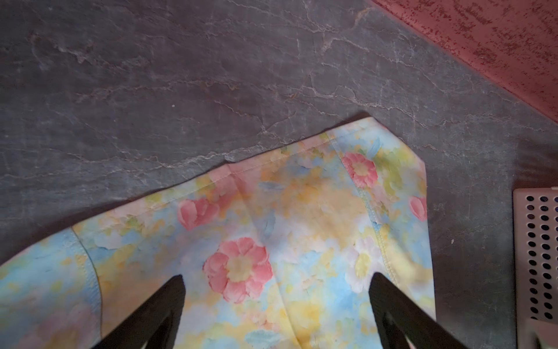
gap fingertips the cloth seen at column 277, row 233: 82 mm
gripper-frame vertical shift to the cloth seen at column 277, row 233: down by 38 mm
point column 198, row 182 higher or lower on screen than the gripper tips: higher
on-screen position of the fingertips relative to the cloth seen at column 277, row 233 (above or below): below
